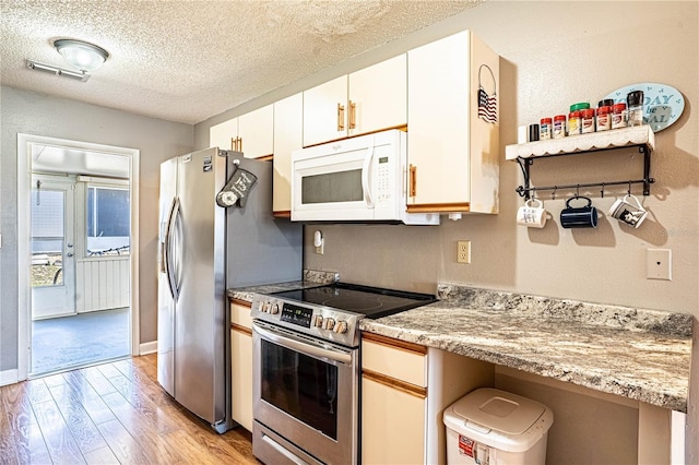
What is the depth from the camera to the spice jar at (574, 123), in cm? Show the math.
Edge pixels: (574, 111), (574, 135)
Physical size across the line of sight ≈ 9.5 cm
Size in pixels = 135 − 111 = 24 px
Focal length ≈ 400 px
Distance = focal length × physical size / size in pixels = 400 × 9.5 / 24 = 158.3 cm
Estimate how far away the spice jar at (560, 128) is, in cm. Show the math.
Edge pixels: (559, 114), (559, 137)
Physical size across the line of sight ≈ 9.3 cm
Size in pixels = 137 − 114 = 23 px
Distance = focal length × physical size / size in pixels = 400 × 9.3 / 23 = 161.7 cm
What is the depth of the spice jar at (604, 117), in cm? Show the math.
Edge pixels: (603, 105), (603, 130)
Physical size across the line of sight ≈ 9.4 cm
Size in pixels = 130 − 105 = 25 px
Distance = focal length × physical size / size in pixels = 400 × 9.4 / 25 = 150.4 cm
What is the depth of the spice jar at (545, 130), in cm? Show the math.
Edge pixels: (545, 117), (545, 139)
Physical size across the line of sight ≈ 9.2 cm
Size in pixels = 139 − 117 = 22 px
Distance = focal length × physical size / size in pixels = 400 × 9.2 / 22 = 167.3 cm
